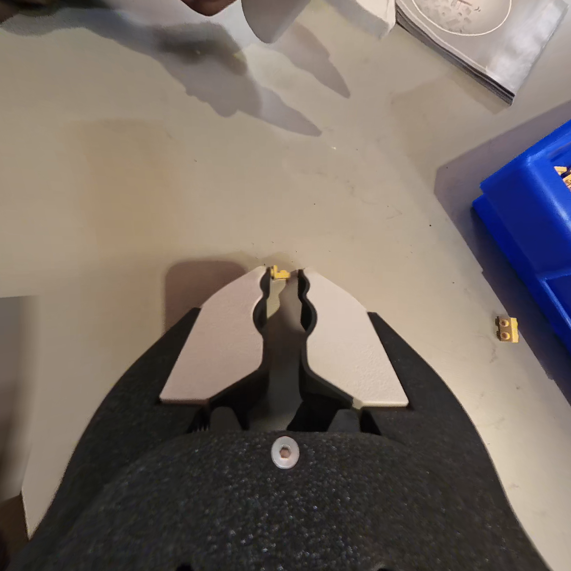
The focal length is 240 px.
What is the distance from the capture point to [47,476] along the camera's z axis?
4.69 inches

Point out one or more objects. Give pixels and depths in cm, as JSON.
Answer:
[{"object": "stray tan brick", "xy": [506, 329], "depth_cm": 15.5}, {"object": "grey table", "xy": [216, 185], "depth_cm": 15.4}, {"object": "tiny yellow brick", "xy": [279, 273], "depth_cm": 14.1}]

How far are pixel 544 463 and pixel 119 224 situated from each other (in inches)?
11.78

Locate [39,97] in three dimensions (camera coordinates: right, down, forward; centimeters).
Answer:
(-15.3, -11.7, 15.0)

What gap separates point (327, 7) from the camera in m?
0.187

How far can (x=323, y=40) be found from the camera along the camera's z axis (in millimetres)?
182

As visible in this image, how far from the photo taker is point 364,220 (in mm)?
162

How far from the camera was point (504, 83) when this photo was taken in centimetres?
18.7

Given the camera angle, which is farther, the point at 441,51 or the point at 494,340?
the point at 441,51

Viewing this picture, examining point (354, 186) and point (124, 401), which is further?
point (354, 186)

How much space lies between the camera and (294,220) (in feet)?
0.514

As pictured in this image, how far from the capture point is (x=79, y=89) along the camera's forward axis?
0.503ft

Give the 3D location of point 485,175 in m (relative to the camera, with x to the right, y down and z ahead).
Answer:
(0.149, -0.082, 0.179)

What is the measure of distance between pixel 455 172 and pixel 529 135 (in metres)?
0.078

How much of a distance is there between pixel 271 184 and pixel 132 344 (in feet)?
0.420

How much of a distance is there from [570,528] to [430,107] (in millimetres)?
292

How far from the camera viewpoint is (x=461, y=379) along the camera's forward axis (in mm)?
152

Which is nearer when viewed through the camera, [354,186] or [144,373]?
[144,373]
